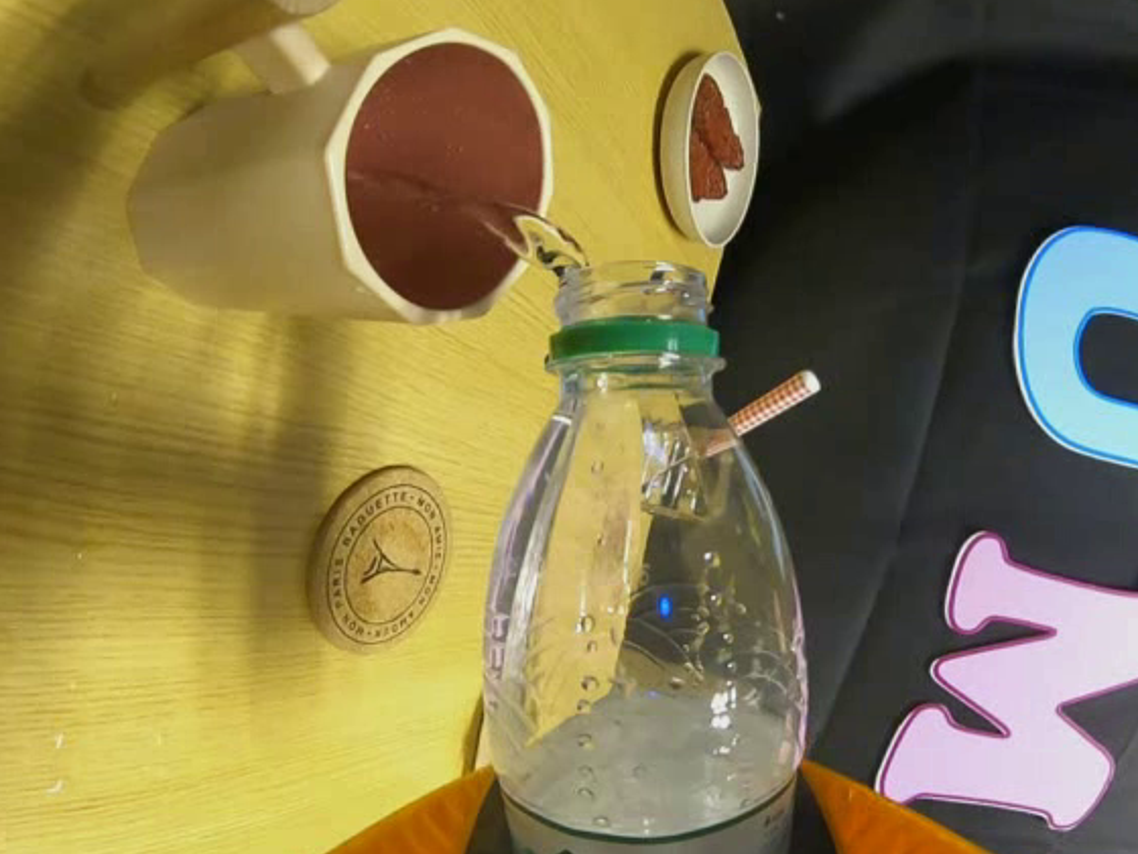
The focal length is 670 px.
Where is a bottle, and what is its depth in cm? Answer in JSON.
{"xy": [645, 611], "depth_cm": 10.0}
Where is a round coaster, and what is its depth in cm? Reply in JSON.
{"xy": [383, 539], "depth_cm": 26.6}
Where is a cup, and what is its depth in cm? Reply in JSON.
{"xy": [291, 224], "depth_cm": 11.4}
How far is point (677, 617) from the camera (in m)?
0.100
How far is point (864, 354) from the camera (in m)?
0.632
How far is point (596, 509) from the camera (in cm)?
10.2
